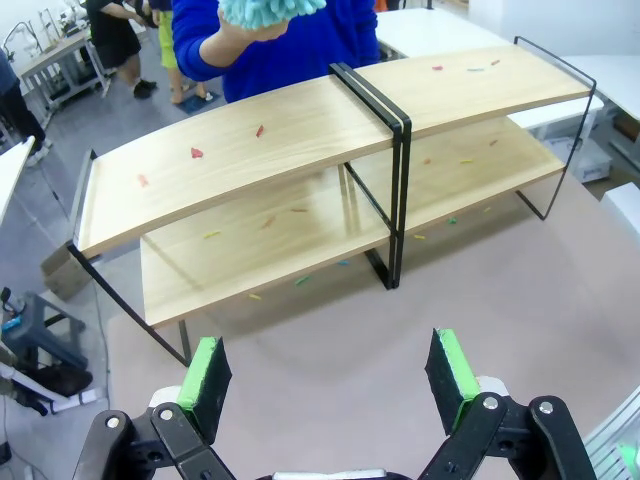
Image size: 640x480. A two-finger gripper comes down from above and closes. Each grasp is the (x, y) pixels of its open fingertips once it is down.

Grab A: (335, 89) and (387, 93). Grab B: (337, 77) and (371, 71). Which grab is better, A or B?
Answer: A

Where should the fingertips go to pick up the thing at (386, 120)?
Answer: [[350, 105], [391, 96]]

